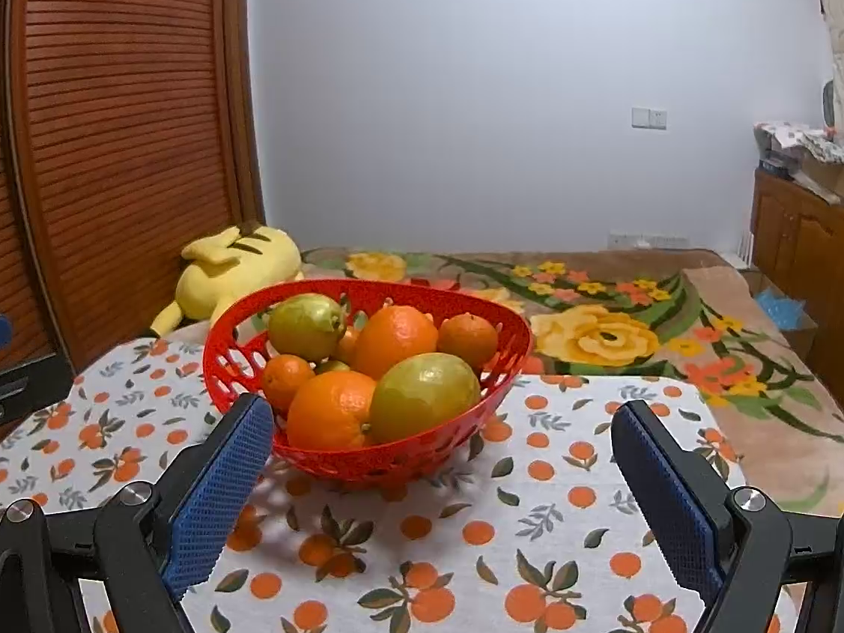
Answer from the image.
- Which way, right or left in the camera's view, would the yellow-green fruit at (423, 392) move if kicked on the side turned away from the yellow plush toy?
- Left.
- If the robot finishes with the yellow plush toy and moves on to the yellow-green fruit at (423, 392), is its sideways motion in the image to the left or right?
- Right.
